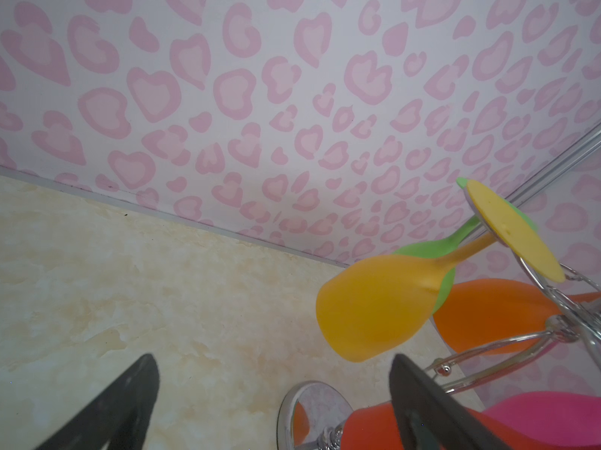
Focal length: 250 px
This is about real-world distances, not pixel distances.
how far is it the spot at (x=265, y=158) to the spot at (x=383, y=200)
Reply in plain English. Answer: Approximately 329 mm.
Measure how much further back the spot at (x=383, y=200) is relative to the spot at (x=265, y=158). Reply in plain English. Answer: The spot at (x=383, y=200) is farther by 175 mm.
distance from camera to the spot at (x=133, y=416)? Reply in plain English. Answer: Close to 74 mm.
